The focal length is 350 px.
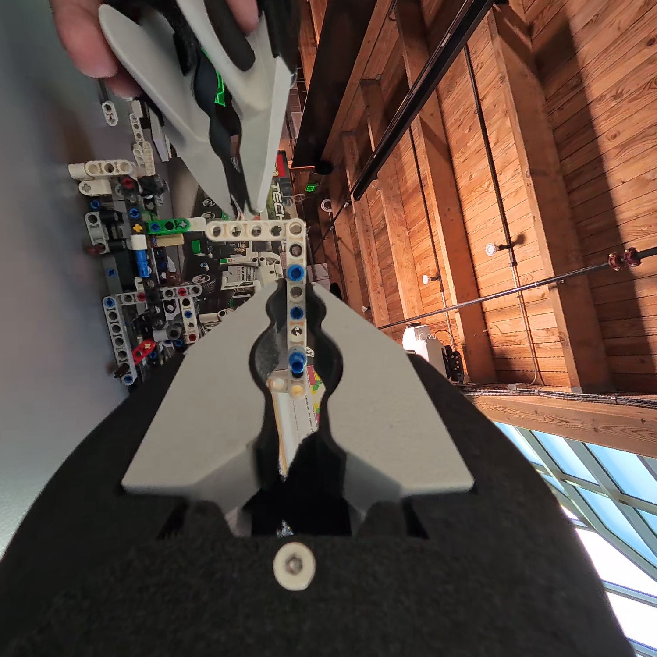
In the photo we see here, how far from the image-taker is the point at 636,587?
5.158m

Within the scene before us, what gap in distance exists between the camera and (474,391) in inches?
139.78

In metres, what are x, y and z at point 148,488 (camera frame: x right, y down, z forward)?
(-0.033, 0.029, 0.062)

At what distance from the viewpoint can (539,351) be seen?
11.478ft

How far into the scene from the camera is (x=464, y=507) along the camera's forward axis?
6.3cm

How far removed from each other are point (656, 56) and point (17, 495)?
3.422 m

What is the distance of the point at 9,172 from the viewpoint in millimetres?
124

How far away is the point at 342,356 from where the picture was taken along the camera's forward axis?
3.75 inches

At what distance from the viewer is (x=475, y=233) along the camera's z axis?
404.6cm

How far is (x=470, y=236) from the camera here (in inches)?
163.35

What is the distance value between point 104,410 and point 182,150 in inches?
5.35

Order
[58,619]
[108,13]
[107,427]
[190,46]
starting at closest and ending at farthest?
[58,619]
[107,427]
[108,13]
[190,46]

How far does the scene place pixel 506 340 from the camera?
3890mm

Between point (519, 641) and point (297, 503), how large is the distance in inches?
2.28

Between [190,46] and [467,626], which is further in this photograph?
[190,46]

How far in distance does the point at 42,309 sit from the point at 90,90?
0.606ft

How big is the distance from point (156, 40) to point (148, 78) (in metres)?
0.027

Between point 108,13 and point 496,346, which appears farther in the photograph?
point 496,346

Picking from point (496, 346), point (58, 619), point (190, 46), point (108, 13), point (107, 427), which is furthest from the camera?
point (496, 346)

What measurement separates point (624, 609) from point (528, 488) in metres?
7.550

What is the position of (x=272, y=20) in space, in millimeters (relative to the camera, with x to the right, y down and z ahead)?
(-23, -125, 140)

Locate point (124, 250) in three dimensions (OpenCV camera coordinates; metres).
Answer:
(-0.123, -0.047, 0.203)

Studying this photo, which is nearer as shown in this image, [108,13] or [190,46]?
[108,13]
